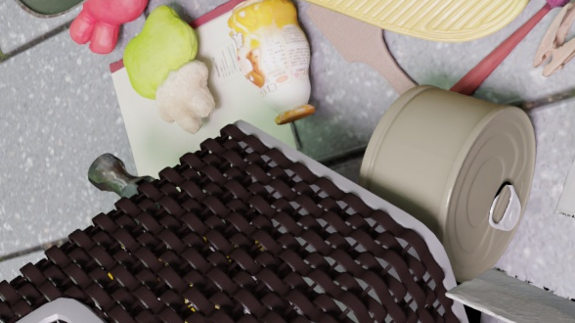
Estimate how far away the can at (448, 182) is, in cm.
64.6
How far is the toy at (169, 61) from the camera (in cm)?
84.0
